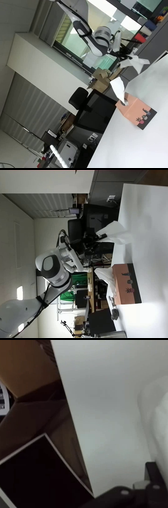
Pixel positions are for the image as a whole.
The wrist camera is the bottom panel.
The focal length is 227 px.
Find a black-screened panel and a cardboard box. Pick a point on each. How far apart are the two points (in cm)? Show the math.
Black-screened panel: pixel (40, 482), depth ≈ 122.8 cm
Cardboard box: pixel (18, 368), depth ≈ 78.6 cm
Gap across the image ≈ 46.0 cm
Depth gap = 122.8 − 78.6 = 44.2 cm
Distance = √(gap across the image² + depth gap²) = √(46.0² + 44.2²) = 63.8 cm
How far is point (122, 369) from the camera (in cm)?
35.7
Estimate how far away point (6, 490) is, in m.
1.073
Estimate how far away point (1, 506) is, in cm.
135.7
